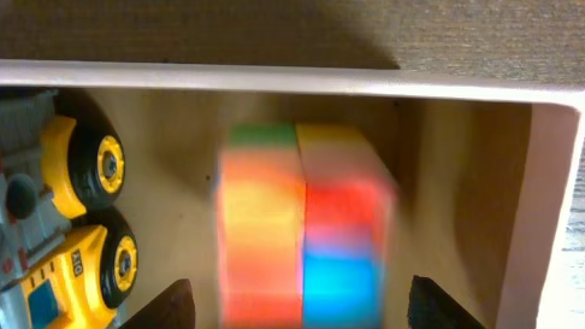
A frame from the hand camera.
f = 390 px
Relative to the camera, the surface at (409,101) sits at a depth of 158 millimeters.
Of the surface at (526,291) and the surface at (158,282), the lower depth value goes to the surface at (526,291).
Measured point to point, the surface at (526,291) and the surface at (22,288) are 132 millimeters apart.
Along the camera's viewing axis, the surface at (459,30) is 161 millimeters out.
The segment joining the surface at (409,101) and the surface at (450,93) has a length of 99 millimeters.
